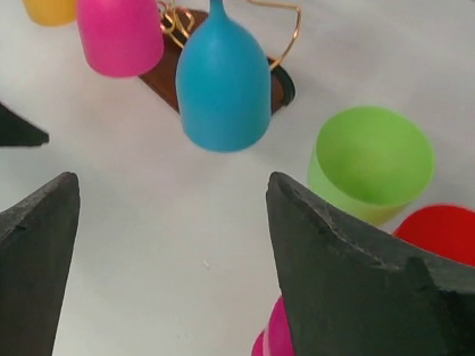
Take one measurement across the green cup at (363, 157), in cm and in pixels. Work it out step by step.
Real span ≈ 8.1 cm
Opposite edges: (318, 134), (423, 189)
Apparent span = √((423 - 318)² + (189 - 134)²) = 119 px
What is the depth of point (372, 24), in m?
0.608
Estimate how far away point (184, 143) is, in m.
0.526
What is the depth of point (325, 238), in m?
0.093
